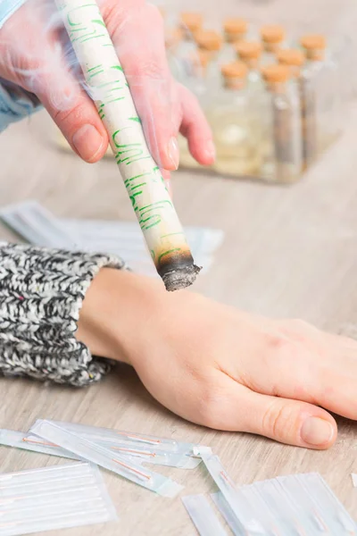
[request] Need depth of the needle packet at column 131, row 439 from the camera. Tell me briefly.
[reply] The needle packet at column 131, row 439 sits about 65.6 cm away.
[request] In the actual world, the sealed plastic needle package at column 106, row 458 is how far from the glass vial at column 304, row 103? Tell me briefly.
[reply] Estimated: 40.9 cm.
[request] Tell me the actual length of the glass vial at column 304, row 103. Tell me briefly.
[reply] 9.0 cm, roughly.
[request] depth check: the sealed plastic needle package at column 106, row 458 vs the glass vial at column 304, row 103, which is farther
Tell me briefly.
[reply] the glass vial
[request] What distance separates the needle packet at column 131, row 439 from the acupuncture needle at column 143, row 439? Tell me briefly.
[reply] I'd say 0.6 cm.
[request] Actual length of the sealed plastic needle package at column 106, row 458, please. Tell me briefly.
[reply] It comes to about 8.4 cm.
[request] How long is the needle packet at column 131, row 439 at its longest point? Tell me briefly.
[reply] About 8.5 cm.
